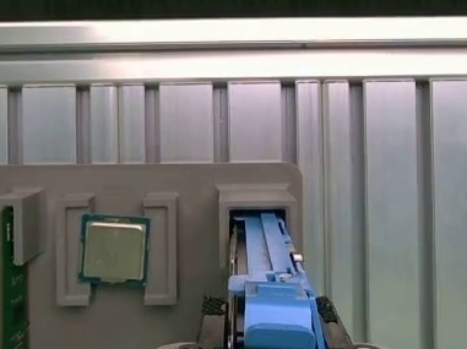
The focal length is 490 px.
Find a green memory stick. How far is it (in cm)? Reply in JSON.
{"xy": [9, 303], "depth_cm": 24.9}
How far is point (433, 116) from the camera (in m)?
0.28
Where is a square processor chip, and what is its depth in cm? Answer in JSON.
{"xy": [114, 247], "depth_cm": 25.8}
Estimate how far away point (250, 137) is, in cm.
28.1
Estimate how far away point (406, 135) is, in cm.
28.4
